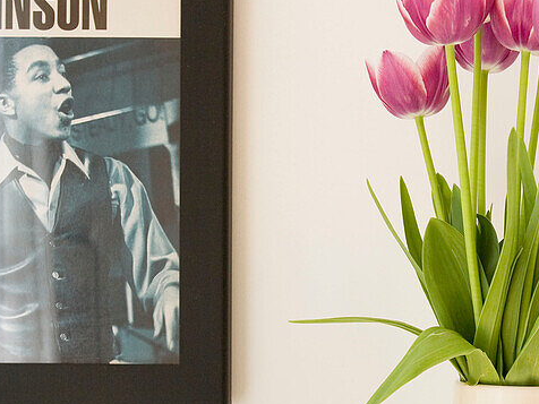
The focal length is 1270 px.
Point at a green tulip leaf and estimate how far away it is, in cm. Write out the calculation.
Pixel: (504, 261)
Edge pixels: (489, 359), (516, 132)
Size in the image = √((516 − 489)² + (359 − 132)²) = 229 px
Actual size ≈ 14.3 cm
Depth = focal length × actual size ÷ size in the image = 1270 × 14.3 ÷ 229 = 79.3 cm
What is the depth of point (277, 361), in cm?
97.1
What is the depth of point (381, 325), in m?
0.974
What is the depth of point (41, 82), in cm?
94.2
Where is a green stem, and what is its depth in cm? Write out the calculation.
Pixel: (464, 185)
Edge pixels: (450, 45), (477, 321)
Size in the image = √((477 − 450)² + (321 − 45)²) = 277 px
Actual size ≈ 17.6 cm
Depth = focal length × actual size ÷ size in the image = 1270 × 17.6 ÷ 277 = 80.7 cm
